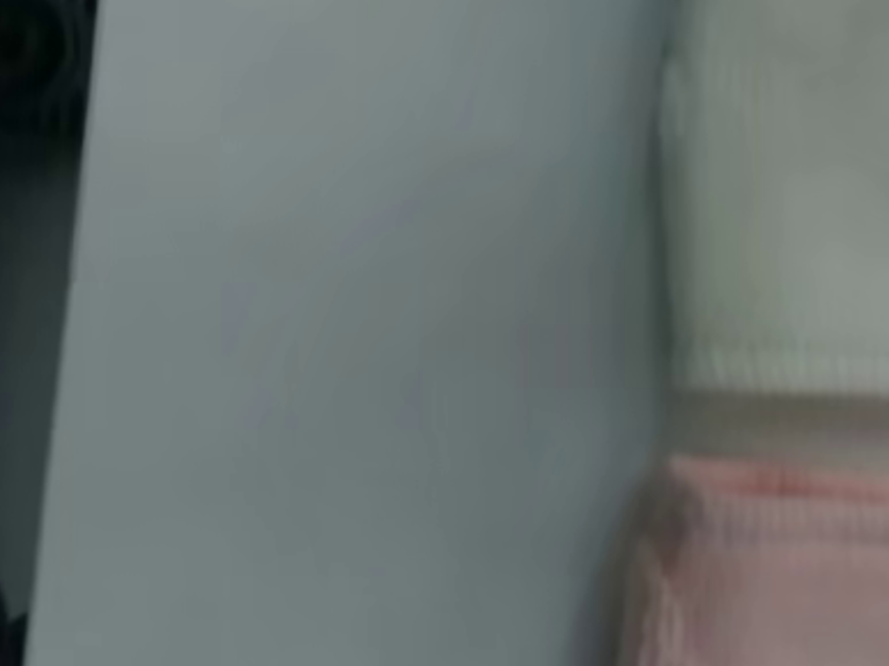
To line the gripper up with the pink towel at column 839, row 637, it should move 4.4cm right and 5.2cm down.
To be level with the pink towel, the gripper must still advance 6.0cm.
